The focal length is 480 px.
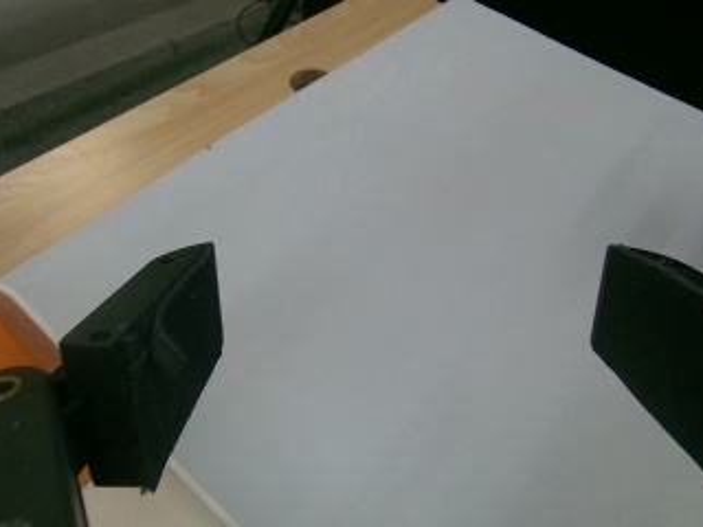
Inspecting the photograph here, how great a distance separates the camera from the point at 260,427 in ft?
0.873

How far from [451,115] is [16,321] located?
1.236ft

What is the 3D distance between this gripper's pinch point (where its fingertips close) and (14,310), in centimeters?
16.6

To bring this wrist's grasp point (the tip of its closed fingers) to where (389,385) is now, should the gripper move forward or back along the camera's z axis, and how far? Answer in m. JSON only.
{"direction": "forward", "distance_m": 0.176}

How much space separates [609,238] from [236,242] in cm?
29.1

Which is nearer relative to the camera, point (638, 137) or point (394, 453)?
point (394, 453)

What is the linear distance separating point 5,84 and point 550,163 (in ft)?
5.288

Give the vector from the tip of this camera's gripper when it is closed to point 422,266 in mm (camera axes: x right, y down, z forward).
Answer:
(40, -4, 229)

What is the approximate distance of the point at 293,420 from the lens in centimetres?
27.0

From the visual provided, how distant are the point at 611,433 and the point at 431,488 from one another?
0.392 feet

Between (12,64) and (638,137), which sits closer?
(638,137)

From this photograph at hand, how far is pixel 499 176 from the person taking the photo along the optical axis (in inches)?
15.91

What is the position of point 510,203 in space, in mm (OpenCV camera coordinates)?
(130, -50, 388)

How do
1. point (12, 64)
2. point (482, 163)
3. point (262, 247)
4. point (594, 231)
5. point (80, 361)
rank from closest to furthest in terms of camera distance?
point (80, 361) < point (262, 247) < point (594, 231) < point (482, 163) < point (12, 64)

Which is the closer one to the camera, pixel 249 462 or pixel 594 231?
pixel 249 462

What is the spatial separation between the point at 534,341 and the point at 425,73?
295 mm

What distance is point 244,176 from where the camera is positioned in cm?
37.1

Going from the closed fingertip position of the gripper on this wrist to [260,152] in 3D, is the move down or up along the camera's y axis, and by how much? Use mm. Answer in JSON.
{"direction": "up", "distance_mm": 97}

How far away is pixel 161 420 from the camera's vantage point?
75mm

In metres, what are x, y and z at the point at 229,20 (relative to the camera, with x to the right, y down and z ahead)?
(-0.441, -0.880, 1.716)

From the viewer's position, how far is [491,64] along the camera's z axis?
499 millimetres

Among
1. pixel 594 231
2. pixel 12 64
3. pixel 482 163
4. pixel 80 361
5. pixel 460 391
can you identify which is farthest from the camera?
pixel 12 64

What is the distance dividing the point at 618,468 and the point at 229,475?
0.725 feet

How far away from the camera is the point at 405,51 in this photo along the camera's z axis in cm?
49.5

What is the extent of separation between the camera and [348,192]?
0.374 meters

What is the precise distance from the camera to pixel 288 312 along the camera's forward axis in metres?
0.308

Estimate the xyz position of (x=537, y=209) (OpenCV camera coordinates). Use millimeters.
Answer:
(152, -44, 387)
